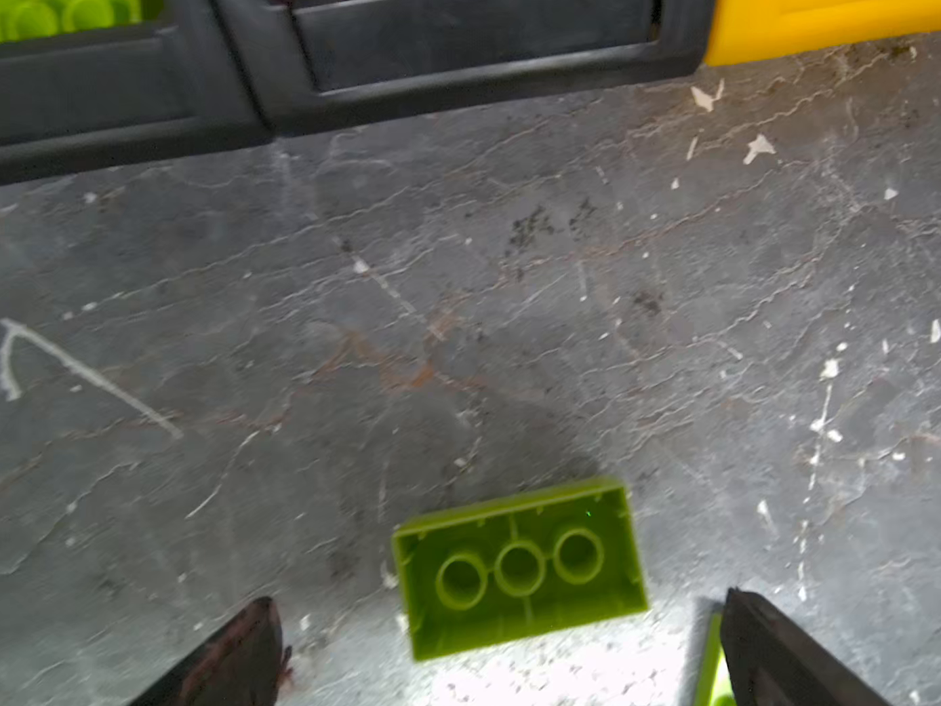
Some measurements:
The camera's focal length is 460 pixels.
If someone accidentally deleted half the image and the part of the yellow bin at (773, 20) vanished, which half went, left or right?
right
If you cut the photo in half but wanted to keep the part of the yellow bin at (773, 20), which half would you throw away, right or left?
left
